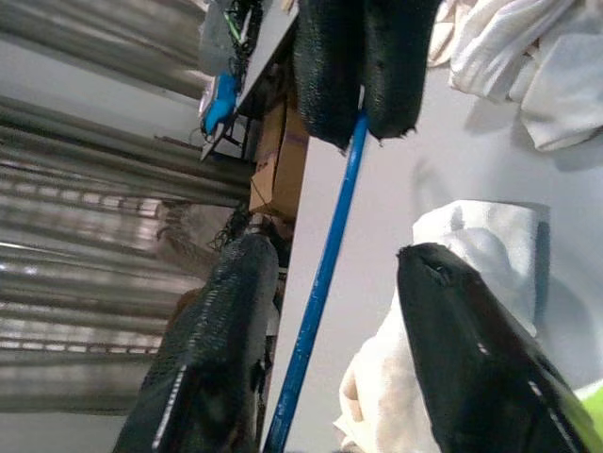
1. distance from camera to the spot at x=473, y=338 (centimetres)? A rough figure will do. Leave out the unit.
6
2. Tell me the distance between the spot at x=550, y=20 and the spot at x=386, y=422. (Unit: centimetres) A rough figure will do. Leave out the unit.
26
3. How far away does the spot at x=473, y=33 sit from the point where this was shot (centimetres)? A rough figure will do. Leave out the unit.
24
